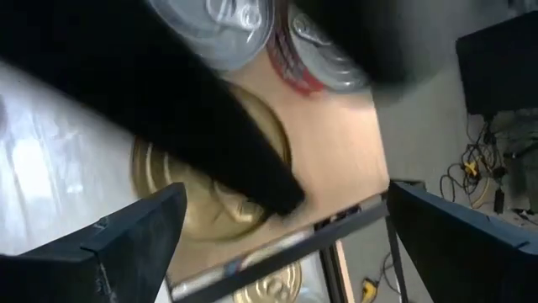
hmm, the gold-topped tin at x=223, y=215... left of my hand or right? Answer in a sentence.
The lateral correction needed for the gold-topped tin at x=223, y=215 is to the left.
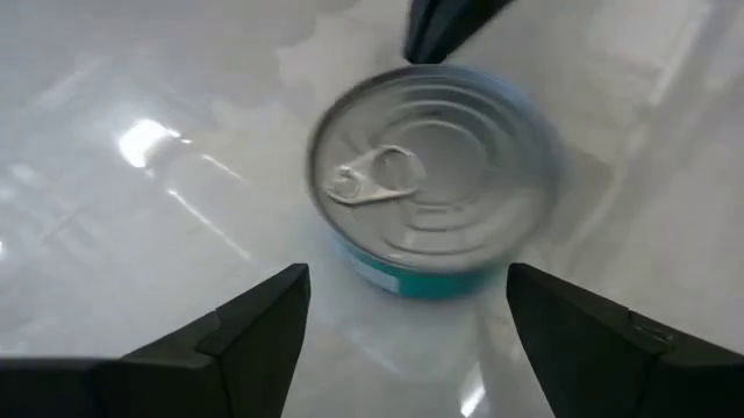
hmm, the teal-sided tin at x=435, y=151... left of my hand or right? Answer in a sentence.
The lateral correction needed for the teal-sided tin at x=435, y=151 is to the right.
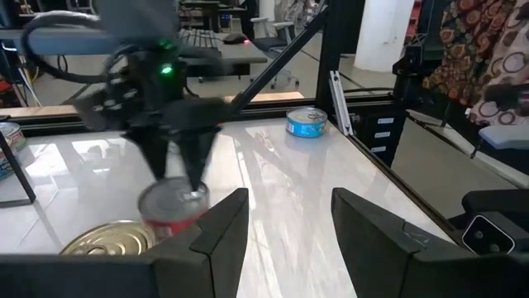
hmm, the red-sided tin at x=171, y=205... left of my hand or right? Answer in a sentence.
The lateral correction needed for the red-sided tin at x=171, y=205 is to the left.
